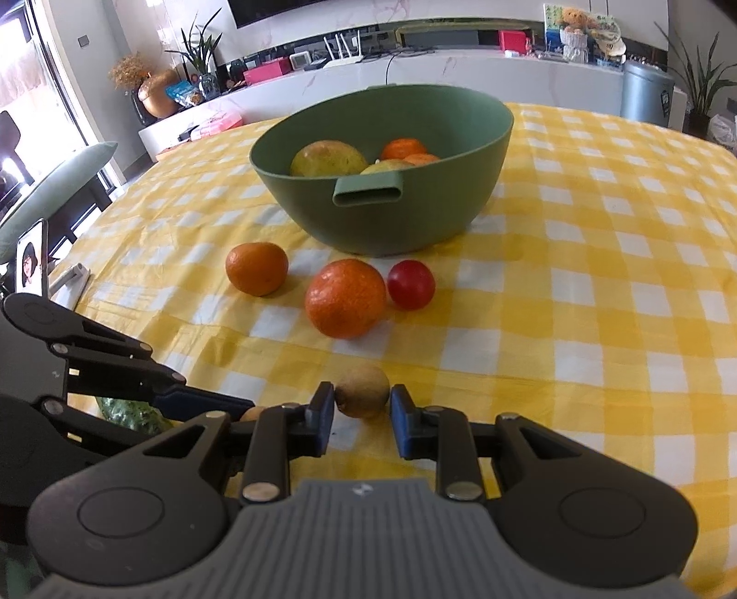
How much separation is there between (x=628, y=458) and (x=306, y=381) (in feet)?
0.588

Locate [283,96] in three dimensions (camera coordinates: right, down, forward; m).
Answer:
(-0.436, -1.160, 1.575)

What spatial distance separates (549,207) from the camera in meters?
0.247

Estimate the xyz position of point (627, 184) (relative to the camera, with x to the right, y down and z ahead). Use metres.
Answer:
(0.263, -0.125, 0.252)

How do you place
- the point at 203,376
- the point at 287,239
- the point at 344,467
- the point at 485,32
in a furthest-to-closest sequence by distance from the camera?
the point at 485,32
the point at 287,239
the point at 203,376
the point at 344,467

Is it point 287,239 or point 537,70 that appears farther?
point 537,70

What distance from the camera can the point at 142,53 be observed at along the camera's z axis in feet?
5.113

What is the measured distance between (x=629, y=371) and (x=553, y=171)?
0.219 metres

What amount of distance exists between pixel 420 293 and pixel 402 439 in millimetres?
108

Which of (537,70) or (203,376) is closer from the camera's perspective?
(203,376)

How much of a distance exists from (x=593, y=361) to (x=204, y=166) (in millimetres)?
558

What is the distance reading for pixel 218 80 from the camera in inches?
67.15

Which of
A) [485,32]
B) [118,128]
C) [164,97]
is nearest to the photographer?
[485,32]

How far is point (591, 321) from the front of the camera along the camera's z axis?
0.173 m

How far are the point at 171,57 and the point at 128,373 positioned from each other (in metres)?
2.595

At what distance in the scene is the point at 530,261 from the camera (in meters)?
0.212

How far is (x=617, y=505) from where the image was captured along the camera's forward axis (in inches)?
1.66

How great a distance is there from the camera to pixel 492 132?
23.0cm

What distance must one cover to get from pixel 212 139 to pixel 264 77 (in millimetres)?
1481

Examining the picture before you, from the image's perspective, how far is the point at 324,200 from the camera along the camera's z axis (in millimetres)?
184

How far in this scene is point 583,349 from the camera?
0.540 feet

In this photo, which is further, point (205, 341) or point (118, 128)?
point (118, 128)

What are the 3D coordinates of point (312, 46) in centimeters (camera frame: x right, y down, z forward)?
(-29.3, -150.1, 152.5)
